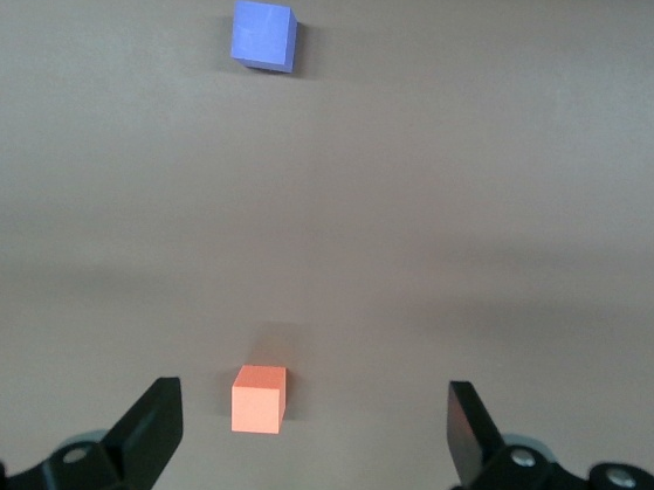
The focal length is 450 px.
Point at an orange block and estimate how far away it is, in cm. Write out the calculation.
Position in the image: (259, 390)
Edges: (257, 431), (259, 366)
Apparent size = √((259 − 257)² + (431 − 366)²) = 65 px
Physical size ≈ 8.2 cm
Depth = focal length × physical size ÷ apparent size = 450 × 8.2 ÷ 65 = 56.8 cm
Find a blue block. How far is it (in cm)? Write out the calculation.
Position in the image: (264, 27)
Edges: (260, 68), (267, 4)
Apparent size = √((267 − 260)² + (68 − 4)²) = 64 px
Physical size ≈ 6.6 cm
Depth = focal length × physical size ÷ apparent size = 450 × 6.6 ÷ 64 = 46.4 cm
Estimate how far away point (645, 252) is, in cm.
59.5
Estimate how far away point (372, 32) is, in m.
0.543
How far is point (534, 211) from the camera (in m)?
0.585
